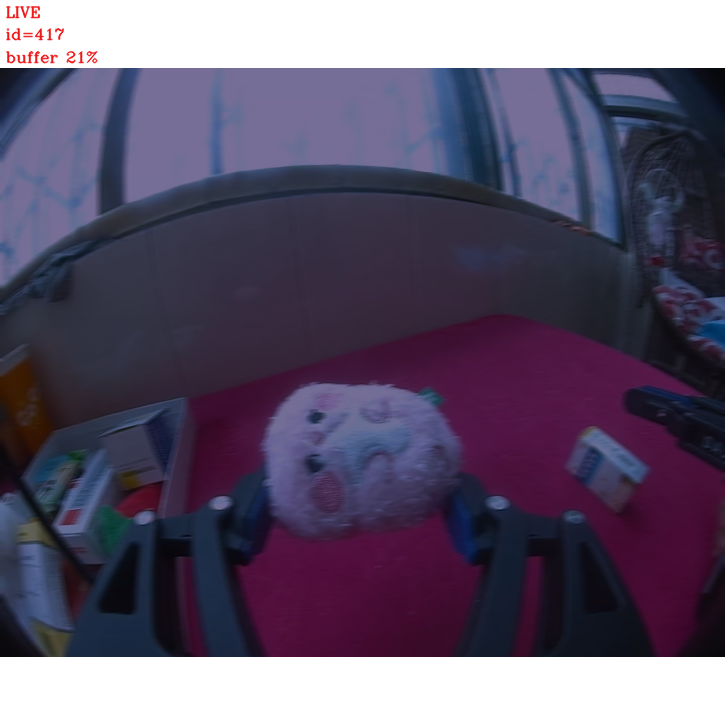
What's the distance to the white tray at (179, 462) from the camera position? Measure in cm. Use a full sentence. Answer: The depth of the white tray at (179, 462) is 19.5 cm.
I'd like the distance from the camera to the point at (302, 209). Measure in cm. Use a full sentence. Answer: The distance between the lens and the point at (302, 209) is 32.8 cm.
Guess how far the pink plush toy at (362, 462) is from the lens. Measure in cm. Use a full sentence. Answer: Relative to the camera, the pink plush toy at (362, 462) sits at a depth of 7.9 cm.
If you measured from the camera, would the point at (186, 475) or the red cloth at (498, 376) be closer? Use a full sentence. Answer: Between the point at (186, 475) and the red cloth at (498, 376), the one that comes first in depth is the point at (186, 475).
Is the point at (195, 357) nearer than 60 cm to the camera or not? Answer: Yep
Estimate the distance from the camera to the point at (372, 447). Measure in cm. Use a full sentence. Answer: The point at (372, 447) is at a depth of 8.1 cm.
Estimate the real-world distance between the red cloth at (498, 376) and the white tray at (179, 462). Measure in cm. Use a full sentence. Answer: The red cloth at (498, 376) and the white tray at (179, 462) are 36.1 cm apart.
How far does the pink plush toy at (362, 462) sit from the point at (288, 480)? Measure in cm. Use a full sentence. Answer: The actual distance between the point at (288, 480) and the pink plush toy at (362, 462) is close to 2.3 cm.
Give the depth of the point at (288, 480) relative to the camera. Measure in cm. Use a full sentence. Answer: The z-distance from the camera to the point at (288, 480) is 7.8 cm.
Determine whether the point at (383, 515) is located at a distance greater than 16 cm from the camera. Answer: Nope
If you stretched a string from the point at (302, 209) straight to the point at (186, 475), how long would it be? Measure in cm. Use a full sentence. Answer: The straight-line distance between the point at (302, 209) and the point at (186, 475) is 34.8 cm.
